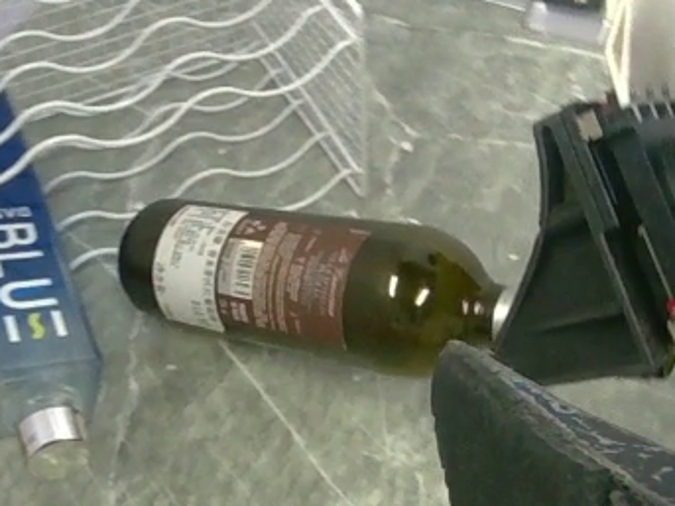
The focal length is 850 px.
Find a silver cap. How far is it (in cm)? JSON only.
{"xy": [54, 428], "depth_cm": 41.2}
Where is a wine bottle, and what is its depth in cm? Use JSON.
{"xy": [361, 290], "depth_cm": 39.1}
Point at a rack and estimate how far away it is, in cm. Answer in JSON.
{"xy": [158, 20], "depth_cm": 74.8}
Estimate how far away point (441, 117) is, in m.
0.627
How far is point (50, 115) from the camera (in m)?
0.675
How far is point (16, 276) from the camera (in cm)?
46.6
